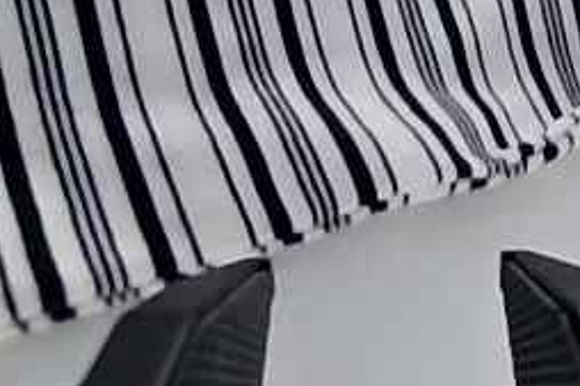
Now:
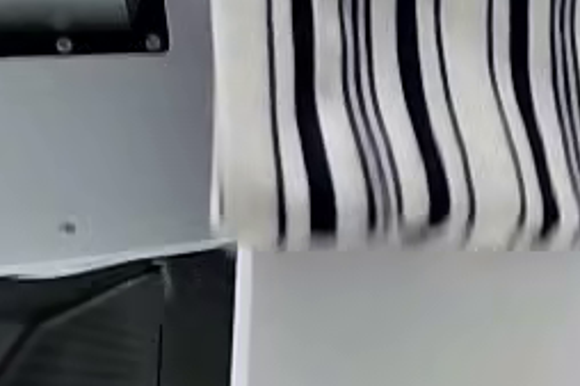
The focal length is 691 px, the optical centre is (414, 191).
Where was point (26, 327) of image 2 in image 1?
on the gripper
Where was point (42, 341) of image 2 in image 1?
on the gripper
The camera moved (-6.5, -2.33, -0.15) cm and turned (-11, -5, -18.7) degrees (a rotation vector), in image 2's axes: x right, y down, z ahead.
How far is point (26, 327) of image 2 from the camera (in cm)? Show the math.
Same point in image 1: it moves with the camera, so can't triangulate
Depth by eye ≈ 7.0 cm
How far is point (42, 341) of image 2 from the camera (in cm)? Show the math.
Same point in image 1: it moves with the camera, so can't triangulate
Depth by eye ≈ 7.1 cm
